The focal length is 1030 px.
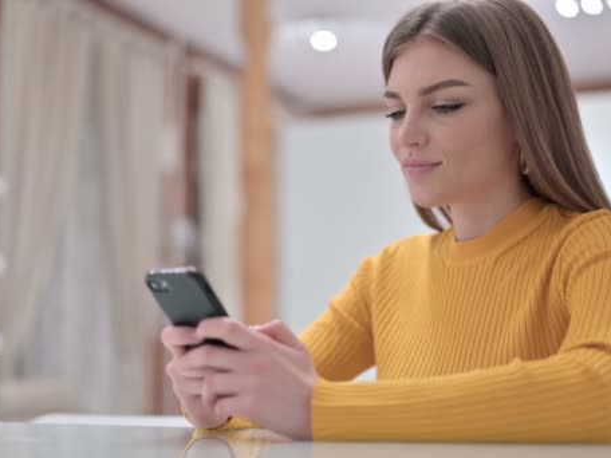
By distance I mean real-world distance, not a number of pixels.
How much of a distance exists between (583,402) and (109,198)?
5.48 m

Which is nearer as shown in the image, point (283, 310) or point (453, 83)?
point (453, 83)

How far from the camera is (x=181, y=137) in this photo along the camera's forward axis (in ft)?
23.4

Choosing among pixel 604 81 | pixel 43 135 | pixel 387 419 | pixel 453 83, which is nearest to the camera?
pixel 387 419

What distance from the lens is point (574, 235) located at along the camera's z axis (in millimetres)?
1148

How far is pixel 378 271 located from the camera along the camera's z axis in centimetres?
138

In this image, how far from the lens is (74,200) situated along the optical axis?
6109 millimetres

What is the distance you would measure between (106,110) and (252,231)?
1567 mm

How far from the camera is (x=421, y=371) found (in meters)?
1.25

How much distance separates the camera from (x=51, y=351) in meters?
5.78

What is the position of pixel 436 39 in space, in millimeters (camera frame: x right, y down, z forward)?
(149, -217, 1187)

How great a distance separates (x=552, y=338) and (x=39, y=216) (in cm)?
463

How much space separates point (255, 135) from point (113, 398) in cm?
209

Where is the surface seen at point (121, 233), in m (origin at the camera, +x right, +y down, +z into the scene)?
(-1.12, 0.03, 6.24)

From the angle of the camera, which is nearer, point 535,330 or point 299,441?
point 299,441

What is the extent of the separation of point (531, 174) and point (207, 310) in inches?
18.5

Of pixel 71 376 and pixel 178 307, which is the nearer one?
pixel 178 307

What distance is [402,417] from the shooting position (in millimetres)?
913

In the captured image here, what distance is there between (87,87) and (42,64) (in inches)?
24.4

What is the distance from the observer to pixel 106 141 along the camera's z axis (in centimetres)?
620

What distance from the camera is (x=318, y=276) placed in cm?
561

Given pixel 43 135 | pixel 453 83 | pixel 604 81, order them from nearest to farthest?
pixel 453 83, pixel 43 135, pixel 604 81

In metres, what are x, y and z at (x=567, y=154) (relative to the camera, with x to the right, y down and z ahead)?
(0.30, -0.09, 1.20)
